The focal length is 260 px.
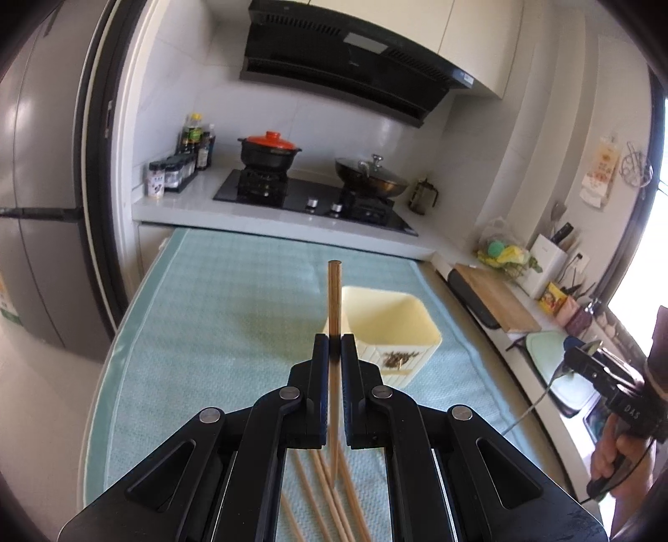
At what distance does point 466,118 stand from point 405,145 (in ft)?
1.223

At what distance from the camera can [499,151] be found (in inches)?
32.42

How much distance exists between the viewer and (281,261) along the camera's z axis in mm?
663

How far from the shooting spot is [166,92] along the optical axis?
551 mm

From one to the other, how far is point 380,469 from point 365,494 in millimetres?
48

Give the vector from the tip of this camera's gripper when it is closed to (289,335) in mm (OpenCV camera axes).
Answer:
(-78, 76, 336)

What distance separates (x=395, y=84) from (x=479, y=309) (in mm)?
964

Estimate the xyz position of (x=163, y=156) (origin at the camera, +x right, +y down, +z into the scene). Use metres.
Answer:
(-0.622, -0.441, 0.731)

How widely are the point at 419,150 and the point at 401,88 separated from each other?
41.4cm

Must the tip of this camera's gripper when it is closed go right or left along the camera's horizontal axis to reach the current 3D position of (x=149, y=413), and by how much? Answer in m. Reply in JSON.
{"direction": "left", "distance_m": 0.254}

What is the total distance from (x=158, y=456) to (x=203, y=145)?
3.860 feet

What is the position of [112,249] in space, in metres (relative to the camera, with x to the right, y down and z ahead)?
(-0.654, -0.078, 0.560)

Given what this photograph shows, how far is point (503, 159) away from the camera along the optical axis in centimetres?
81.2

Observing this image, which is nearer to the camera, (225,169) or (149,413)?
(149,413)

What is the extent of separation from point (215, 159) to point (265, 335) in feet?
3.253

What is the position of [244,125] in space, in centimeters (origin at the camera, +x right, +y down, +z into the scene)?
(-40.4, -69.4, 99.6)

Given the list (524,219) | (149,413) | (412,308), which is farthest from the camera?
(524,219)

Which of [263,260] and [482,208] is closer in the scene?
[263,260]

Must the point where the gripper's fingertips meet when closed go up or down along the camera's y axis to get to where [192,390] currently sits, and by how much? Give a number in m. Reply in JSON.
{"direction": "down", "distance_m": 0.134}

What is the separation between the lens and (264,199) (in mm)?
818

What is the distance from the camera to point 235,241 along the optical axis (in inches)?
26.50

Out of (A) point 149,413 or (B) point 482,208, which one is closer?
(A) point 149,413

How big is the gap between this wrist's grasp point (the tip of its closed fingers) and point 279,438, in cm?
7.8

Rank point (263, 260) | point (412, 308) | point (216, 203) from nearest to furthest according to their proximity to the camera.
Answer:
point (412, 308)
point (263, 260)
point (216, 203)

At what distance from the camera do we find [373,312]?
455 millimetres

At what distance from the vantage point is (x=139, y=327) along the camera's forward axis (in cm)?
35.7

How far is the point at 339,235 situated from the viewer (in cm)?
78.2
